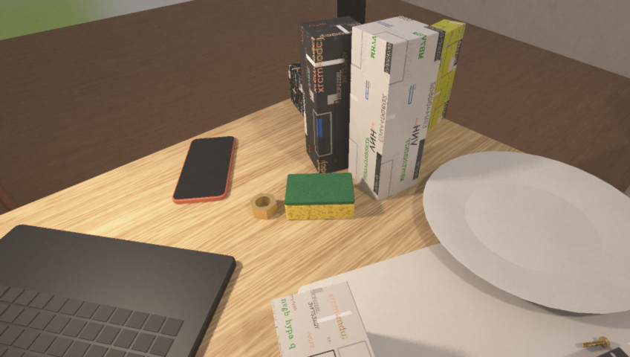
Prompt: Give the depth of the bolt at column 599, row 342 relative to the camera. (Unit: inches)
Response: 12.4 inches

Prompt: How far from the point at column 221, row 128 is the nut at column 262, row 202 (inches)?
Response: 9.2 inches

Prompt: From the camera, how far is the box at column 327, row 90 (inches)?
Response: 17.4 inches

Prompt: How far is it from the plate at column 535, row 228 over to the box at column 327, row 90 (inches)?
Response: 12.0 inches

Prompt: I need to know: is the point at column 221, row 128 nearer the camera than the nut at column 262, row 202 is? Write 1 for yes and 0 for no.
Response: 0

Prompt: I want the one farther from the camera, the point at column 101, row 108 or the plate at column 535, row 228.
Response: the point at column 101, row 108

